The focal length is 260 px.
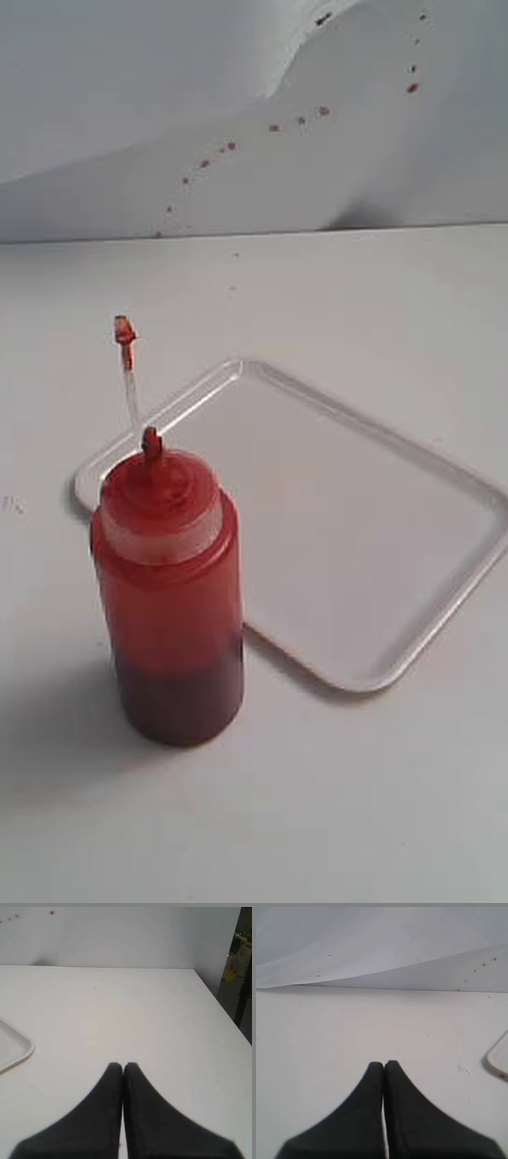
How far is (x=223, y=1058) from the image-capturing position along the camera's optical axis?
1.404 ft

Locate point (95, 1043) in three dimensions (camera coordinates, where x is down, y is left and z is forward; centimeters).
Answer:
(1.8, 5.2, 43.6)

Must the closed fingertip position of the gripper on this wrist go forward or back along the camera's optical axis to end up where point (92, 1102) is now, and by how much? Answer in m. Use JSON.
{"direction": "back", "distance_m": 0.040}

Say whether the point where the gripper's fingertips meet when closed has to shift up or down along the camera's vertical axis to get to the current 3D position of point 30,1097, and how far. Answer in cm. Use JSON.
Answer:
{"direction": "down", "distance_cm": 5.4}

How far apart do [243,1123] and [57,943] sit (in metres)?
0.585

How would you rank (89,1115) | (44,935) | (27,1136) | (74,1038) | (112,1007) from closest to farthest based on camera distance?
1. (89,1115)
2. (27,1136)
3. (74,1038)
4. (112,1007)
5. (44,935)

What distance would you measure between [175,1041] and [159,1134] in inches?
15.88

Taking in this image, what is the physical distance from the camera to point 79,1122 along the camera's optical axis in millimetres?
69

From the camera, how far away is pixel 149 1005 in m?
0.556

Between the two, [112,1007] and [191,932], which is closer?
[112,1007]

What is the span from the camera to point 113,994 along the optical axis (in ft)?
1.935

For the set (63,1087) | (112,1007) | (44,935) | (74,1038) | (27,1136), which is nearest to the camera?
(27,1136)

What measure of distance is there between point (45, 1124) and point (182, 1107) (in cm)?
17.2

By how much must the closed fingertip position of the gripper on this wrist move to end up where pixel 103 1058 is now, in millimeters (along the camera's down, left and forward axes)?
(11, 33, 287)

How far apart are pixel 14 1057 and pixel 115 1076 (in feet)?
1.113

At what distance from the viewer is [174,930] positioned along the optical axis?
661 millimetres

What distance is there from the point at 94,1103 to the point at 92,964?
2.204 feet

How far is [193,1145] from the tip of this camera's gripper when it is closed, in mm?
68

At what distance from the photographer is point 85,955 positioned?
695mm

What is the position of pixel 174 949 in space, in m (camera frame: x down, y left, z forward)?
(-0.224, -0.132, 0.694)

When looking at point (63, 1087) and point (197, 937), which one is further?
point (197, 937)

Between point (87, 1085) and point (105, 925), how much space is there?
1.471 feet

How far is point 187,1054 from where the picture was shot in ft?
1.411

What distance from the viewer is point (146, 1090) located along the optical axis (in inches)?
3.56

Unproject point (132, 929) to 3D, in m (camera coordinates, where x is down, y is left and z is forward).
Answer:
(-0.264, -0.017, 0.656)

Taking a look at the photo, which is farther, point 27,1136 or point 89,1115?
point 27,1136

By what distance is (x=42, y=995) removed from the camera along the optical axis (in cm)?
56.4
